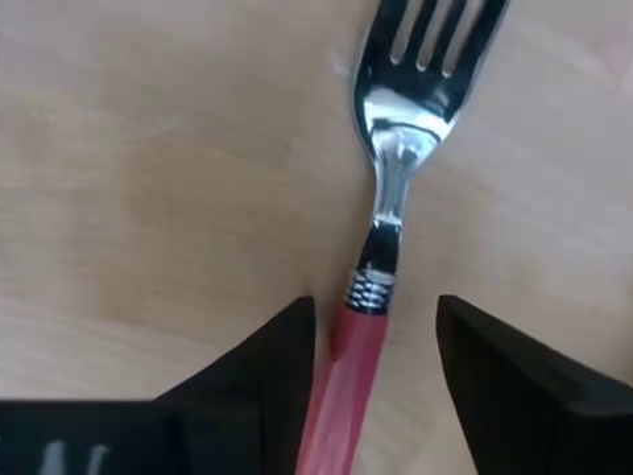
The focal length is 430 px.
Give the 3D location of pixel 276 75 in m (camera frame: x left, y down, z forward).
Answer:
(0.008, -0.032, 0.085)

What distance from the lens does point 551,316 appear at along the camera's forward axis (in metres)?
0.110

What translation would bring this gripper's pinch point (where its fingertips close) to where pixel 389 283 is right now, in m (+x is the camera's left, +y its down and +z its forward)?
(-0.002, -0.009, -0.012)

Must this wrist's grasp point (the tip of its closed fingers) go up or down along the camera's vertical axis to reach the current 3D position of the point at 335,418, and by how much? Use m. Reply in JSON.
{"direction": "down", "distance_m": 0.026}

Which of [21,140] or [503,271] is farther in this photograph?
[503,271]

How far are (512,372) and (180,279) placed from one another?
0.069 metres

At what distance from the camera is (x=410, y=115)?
9.0cm

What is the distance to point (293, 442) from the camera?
3.14 inches

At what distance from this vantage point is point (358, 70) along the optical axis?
0.087 meters

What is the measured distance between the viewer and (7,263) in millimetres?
91

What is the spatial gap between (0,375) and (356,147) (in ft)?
0.312

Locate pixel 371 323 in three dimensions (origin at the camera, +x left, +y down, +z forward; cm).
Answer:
(-1.3, 2.0, 9.7)

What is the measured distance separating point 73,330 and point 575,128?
12.3 centimetres

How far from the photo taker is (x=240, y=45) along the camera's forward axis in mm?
83

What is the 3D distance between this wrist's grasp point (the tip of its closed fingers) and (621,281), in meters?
0.067

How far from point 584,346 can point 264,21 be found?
116 mm

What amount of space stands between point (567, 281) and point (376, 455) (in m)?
0.070

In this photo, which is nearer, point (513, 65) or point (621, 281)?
point (513, 65)

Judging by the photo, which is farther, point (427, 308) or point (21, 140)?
point (427, 308)

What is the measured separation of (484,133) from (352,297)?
0.154 ft

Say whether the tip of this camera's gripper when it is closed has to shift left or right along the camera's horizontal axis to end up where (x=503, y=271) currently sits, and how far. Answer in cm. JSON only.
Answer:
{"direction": "right", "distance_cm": 3.2}

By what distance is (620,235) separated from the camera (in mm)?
105

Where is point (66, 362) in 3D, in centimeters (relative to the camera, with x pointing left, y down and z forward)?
(5.7, 2.9, 9.9)

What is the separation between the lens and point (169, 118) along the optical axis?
0.281ft

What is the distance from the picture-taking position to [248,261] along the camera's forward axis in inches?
3.80
